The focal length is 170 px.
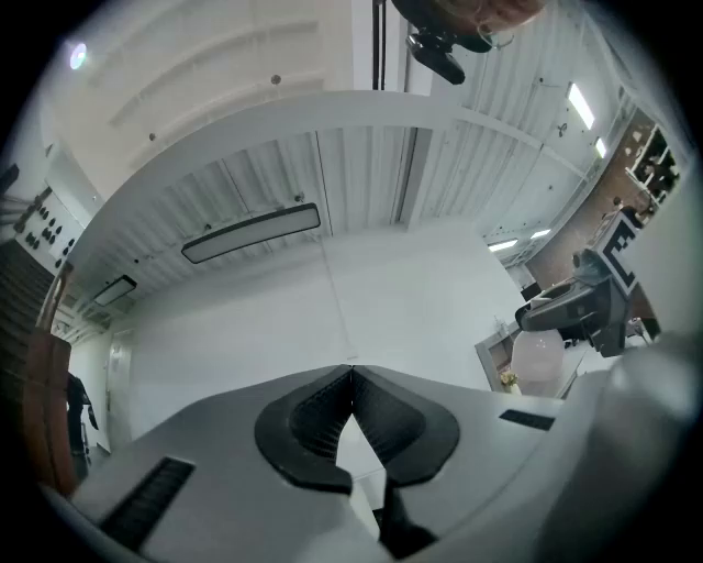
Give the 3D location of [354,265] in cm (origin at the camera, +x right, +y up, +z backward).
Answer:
(2.7, 16.2, -163.4)

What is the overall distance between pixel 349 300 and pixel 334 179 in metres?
1.075

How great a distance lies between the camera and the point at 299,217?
1.133 meters

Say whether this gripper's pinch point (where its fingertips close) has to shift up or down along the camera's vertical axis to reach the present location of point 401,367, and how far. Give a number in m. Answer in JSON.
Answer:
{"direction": "down", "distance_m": 0.602}

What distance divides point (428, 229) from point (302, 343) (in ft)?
6.126

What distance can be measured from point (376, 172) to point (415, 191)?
1.386 feet

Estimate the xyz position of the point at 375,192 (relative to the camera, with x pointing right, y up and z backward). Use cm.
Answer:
(23.4, 88.4, -152.4)

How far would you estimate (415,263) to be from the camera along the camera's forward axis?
162.6 cm

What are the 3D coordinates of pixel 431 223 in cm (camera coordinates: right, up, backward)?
(101.1, 74.0, -192.9)

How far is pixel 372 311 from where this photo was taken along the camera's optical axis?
139.2 cm

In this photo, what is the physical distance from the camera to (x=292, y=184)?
1234 millimetres

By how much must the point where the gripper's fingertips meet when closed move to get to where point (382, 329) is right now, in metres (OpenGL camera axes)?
(0.247, -0.334, -1.202)

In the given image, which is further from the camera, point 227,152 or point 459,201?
point 459,201

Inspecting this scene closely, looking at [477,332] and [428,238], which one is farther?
[428,238]

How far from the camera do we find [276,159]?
1031 millimetres

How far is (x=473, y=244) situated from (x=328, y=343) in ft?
6.525

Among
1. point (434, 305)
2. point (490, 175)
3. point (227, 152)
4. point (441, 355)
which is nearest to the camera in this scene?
point (227, 152)

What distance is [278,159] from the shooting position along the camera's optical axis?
1.038m

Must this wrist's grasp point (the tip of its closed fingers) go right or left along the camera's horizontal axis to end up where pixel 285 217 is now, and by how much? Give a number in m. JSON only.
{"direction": "left", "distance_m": 0.482}

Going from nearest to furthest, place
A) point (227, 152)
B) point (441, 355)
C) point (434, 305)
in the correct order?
point (227, 152), point (441, 355), point (434, 305)

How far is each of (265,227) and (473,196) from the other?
2505 mm

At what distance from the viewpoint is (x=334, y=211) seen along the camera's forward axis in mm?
1591

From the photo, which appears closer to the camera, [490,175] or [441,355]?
[441,355]

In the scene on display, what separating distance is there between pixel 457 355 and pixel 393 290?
2.569ft

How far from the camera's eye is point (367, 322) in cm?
134.5

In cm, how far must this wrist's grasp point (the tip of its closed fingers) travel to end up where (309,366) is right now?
128.1

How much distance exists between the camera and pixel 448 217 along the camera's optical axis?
199.9cm
